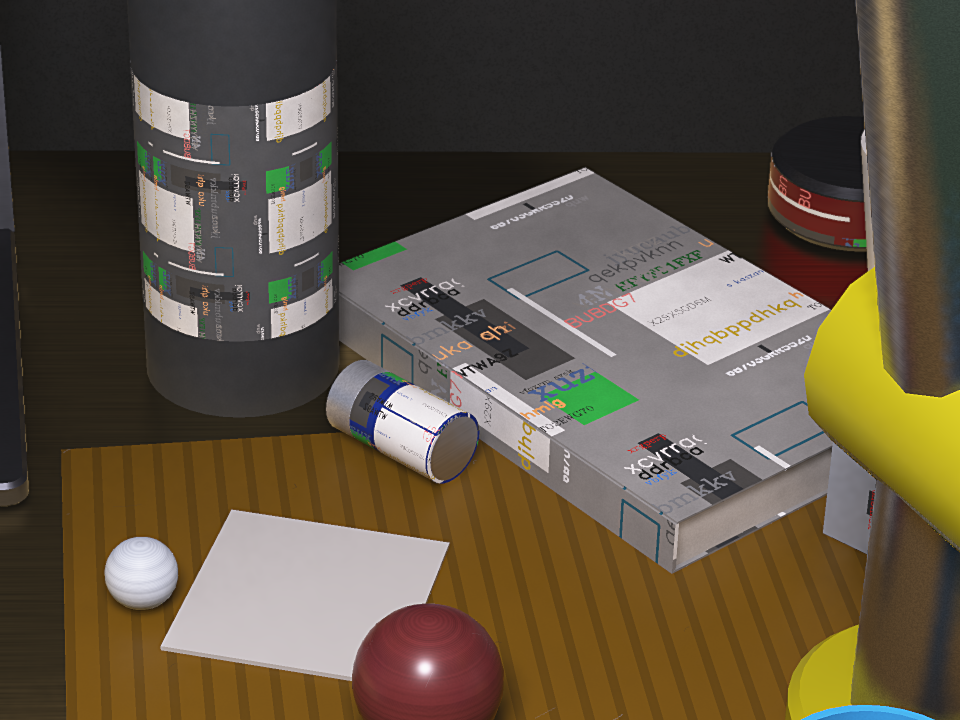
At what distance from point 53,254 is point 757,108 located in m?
0.465

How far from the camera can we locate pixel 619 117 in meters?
1.593

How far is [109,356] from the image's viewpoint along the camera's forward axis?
125.2cm

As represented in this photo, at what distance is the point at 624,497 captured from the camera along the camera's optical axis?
1130mm

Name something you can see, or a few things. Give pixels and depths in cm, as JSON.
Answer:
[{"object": "tile", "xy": [299, 592], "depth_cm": 110.3}, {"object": "book", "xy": [607, 359], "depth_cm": 121.0}]

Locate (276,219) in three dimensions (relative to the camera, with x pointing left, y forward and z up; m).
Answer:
(0.087, 1.163, 0.060)

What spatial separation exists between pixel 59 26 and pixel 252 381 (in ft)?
1.389

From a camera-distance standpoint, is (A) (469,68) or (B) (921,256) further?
(A) (469,68)

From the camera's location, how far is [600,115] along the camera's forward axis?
1.592 metres

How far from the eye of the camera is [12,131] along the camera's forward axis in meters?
1.585

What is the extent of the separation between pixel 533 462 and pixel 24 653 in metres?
0.238

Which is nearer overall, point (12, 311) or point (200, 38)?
point (200, 38)

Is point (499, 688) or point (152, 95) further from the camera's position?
point (152, 95)

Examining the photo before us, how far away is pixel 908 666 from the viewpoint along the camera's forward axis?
96.0 centimetres

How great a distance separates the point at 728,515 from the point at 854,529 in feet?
0.173

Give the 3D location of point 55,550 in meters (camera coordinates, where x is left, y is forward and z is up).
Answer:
(0.175, 1.127, -0.079)

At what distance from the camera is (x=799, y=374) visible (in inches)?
47.37

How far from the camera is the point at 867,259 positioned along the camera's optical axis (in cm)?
130.4
